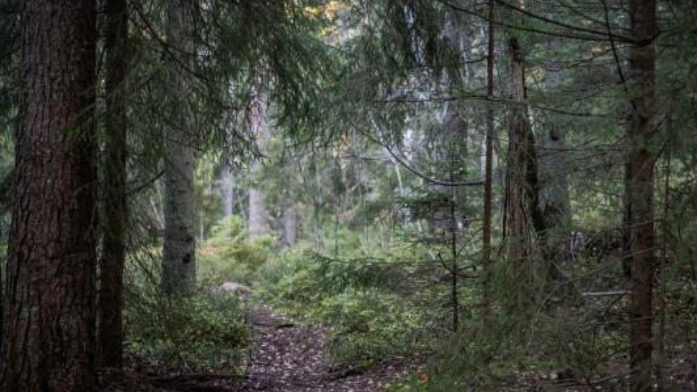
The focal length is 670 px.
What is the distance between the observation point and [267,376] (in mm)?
9448

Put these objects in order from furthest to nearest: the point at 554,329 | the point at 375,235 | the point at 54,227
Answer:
1. the point at 375,235
2. the point at 54,227
3. the point at 554,329

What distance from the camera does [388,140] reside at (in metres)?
8.35

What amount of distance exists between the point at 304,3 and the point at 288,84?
129 cm

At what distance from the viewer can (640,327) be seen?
4.95 metres

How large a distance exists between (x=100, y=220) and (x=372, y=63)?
11.4 ft

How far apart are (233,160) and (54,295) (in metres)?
3.33

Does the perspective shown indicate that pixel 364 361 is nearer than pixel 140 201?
No

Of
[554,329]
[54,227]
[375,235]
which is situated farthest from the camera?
[375,235]

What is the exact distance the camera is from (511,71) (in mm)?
7514

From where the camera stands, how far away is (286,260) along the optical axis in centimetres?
1893

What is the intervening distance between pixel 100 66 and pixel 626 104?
15.7 ft

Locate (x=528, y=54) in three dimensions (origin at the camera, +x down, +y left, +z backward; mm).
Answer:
(-1740, -2218, -8337)

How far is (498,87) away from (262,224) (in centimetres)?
2090

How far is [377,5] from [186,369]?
17.0 feet

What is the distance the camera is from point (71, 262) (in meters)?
6.11

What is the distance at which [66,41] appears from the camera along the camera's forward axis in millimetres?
6086

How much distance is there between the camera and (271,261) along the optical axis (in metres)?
19.4

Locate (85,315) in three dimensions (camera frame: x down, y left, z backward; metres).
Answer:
(1.11, 2.44, -6.27)

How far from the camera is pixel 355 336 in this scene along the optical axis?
36.8 ft

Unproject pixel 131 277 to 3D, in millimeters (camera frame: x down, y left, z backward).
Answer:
(889, 2371, -7374)

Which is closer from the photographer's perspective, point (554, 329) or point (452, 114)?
point (554, 329)

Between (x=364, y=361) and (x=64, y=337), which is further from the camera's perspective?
(x=364, y=361)
